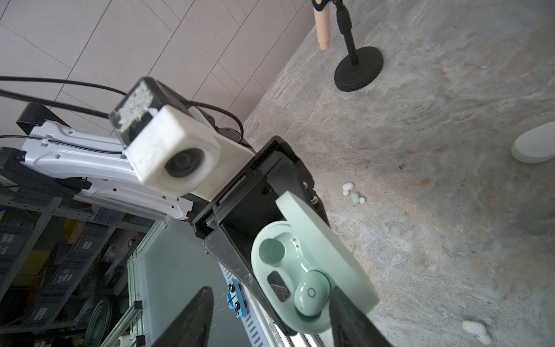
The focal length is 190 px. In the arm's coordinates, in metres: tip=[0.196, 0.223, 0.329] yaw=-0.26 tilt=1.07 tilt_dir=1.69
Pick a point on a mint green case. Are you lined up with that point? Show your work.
Mint green case: at (303, 270)
Spot straight below the gripper: (288, 295)
Gap right in the picture: about 0.010 m
Gap up in the picture: about 0.012 m
Picture right, in the arm's axes = (cos(yaw), sin(yaw)) = (cos(-0.26), sin(-0.26)) = (0.966, -0.257)
Picture up, in the arm's axes = (-sin(yaw), cos(yaw)) = (0.257, 0.966)
Move = gap right * picture right + gap up * picture up = 0.010 * (0.966, -0.257) + 0.012 * (0.257, 0.966) = (0.013, 0.009) m
Target = tip + move = (0.196, 0.223) + (0.013, 0.009) = (0.209, 0.232) m
Length of the move = sqrt(0.013^2 + 0.009^2) = 0.016 m
Lined up (within 0.02 m)? 0.016 < 0.02, so yes
